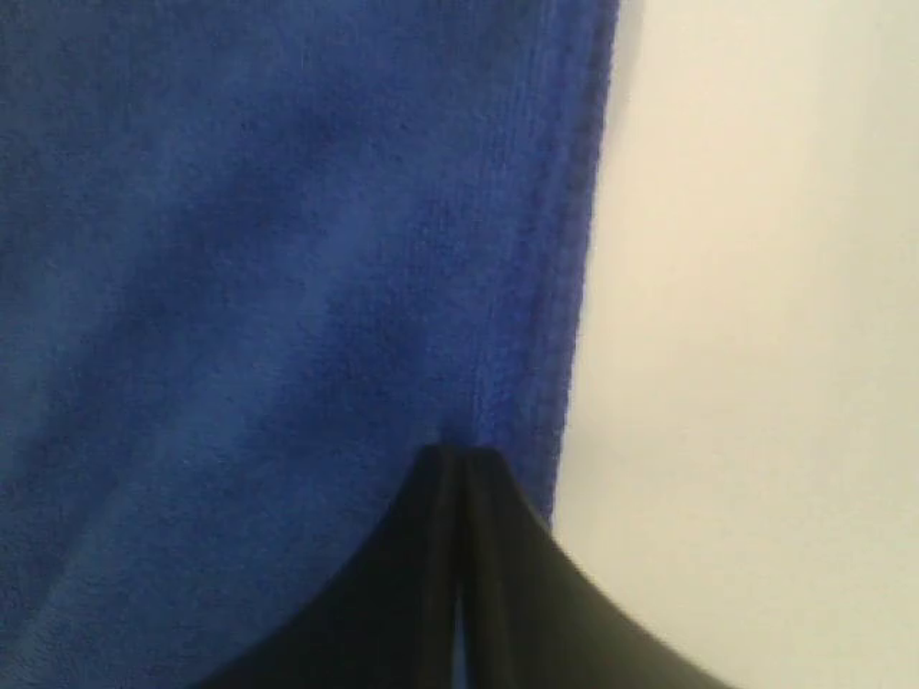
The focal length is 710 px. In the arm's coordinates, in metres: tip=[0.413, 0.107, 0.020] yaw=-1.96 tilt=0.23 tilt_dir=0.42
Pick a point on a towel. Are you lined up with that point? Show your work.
Towel: at (295, 221)
Spot straight below the gripper: (466, 468)
Gap right in the image ≈ -0.033 m
Gap up in the image ≈ 0.045 m
Image right, in the arm's axes = (cos(yaw), sin(yaw)) = (cos(-1.96), sin(-1.96)) = (-0.379, -0.925)
Image up, in the arm's axes = (-sin(yaw), cos(yaw)) = (0.925, -0.379)
Move = gap right × image right + gap up × image up = -0.033 × (-0.379, -0.925) + 0.045 × (0.925, -0.379) = (0.054, 0.013) m
Goal = tip + move = (0.413, 0.107) + (0.054, 0.013) = (0.467, 0.120) m
Length of the move = √(0.054² + 0.013²) = 0.056 m
Lined up (within 0.02 m)? 0.056 ≥ 0.02, so no
